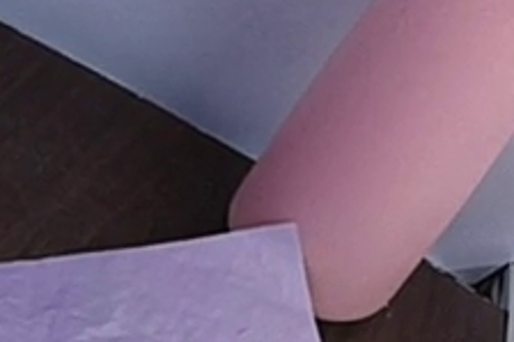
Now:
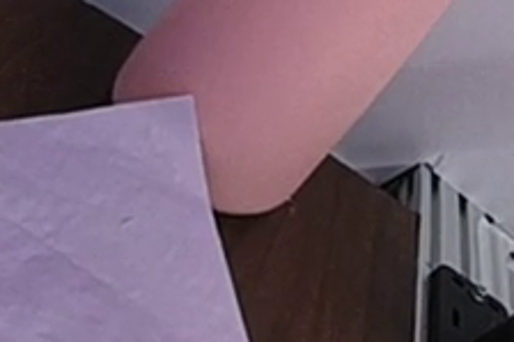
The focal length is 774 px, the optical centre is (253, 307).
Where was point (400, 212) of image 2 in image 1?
[489, 311]
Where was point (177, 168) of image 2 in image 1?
[284, 285]
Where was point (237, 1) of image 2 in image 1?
[329, 142]
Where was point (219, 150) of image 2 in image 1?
[320, 268]
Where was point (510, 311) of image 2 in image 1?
out of view
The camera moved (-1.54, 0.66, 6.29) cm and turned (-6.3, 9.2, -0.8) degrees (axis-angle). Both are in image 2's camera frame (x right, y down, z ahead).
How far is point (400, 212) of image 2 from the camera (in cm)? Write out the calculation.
In image 1: (489, 311)
Lens distortion: too large to triangulate
Depth ~ 53.2 cm
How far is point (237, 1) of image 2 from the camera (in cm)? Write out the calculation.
In image 1: (329, 142)
Lens distortion: too large to triangulate
Depth ~ 33.2 cm
